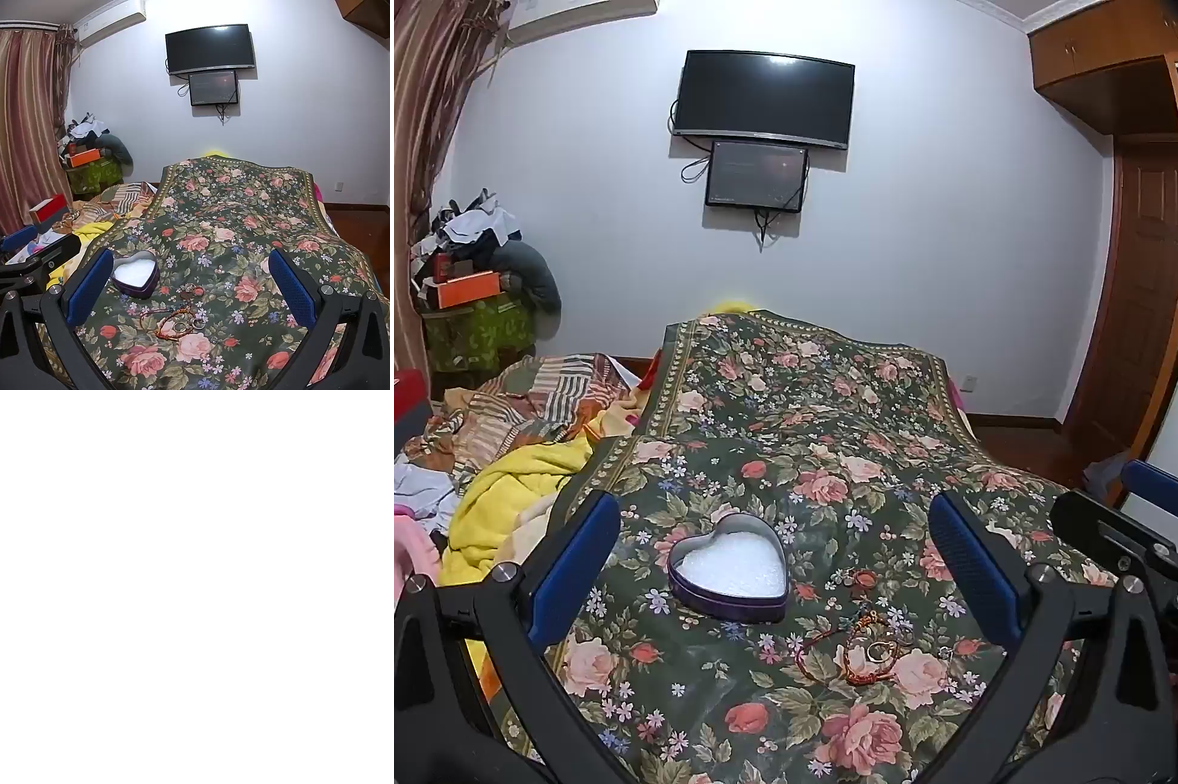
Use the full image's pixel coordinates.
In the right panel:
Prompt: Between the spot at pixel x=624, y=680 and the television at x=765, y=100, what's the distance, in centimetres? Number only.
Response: 165.7

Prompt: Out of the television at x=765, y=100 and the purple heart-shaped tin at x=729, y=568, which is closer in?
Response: purple heart-shaped tin

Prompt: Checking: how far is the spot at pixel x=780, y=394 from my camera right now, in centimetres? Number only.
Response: 73.5

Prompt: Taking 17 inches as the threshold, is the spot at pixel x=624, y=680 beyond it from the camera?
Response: no

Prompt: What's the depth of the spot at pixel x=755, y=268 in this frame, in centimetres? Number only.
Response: 148.8

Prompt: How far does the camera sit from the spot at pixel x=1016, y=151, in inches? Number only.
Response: 51.1

